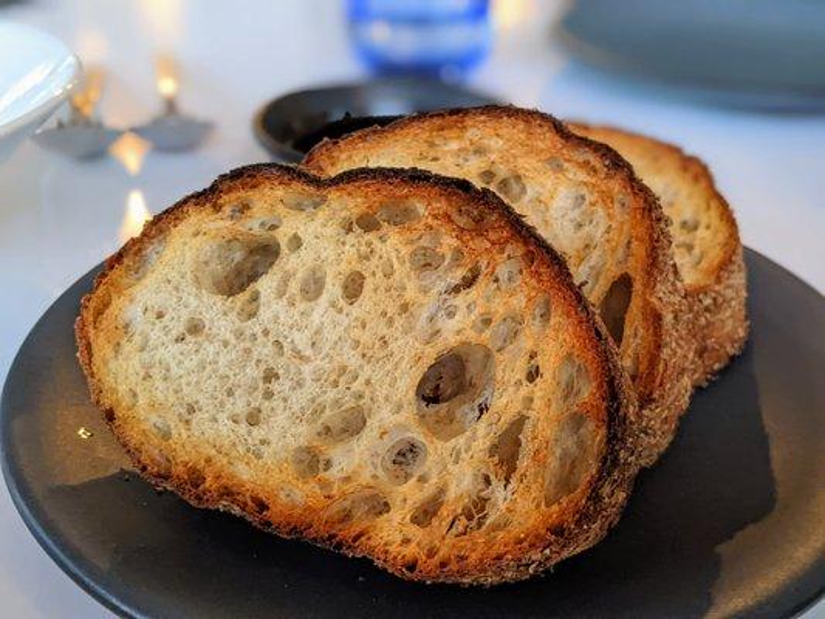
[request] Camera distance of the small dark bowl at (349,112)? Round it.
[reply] approx. 21 in
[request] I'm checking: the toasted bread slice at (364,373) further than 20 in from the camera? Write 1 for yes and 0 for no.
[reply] 0
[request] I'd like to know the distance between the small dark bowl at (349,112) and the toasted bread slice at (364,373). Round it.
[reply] approx. 8 in
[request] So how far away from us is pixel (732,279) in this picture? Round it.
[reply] approx. 16 in
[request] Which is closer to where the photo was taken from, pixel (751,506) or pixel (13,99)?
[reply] pixel (751,506)
